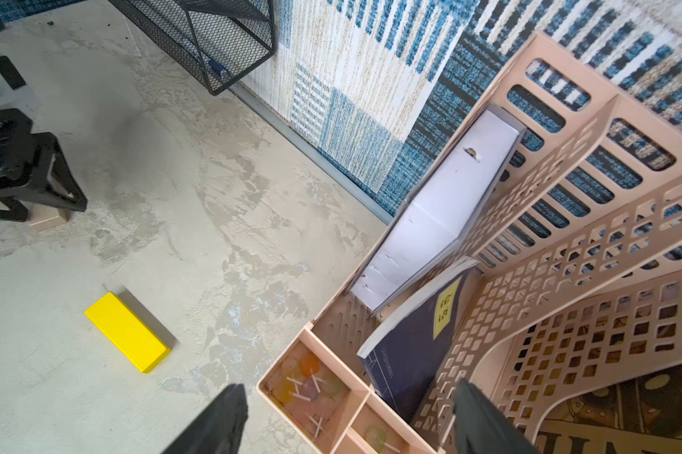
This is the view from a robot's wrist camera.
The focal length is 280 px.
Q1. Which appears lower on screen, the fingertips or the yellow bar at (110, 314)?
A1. the fingertips

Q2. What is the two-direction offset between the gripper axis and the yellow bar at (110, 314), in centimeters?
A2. left by 26.4, then down by 11.2

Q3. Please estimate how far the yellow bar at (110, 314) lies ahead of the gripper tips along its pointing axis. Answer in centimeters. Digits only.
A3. 17.8

